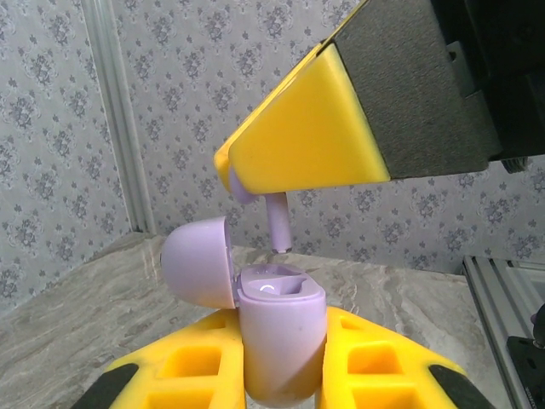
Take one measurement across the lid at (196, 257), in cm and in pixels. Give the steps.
True span ≈ 1.9 cm
Opposite edges: (192, 222), (202, 305)
Apparent span = √((202 − 192)² + (305 − 222)²) = 84 px
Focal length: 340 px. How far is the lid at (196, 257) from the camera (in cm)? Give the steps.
Depth = focal length × true span ÷ apparent span = 340 × 1.9 ÷ 84 = 7.7 cm
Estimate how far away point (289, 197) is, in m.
0.705
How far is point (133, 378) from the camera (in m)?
0.058
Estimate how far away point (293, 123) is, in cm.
8.2
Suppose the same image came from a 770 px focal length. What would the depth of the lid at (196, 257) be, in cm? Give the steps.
Depth = focal length × true span ÷ apparent span = 770 × 1.9 ÷ 84 = 17.4 cm
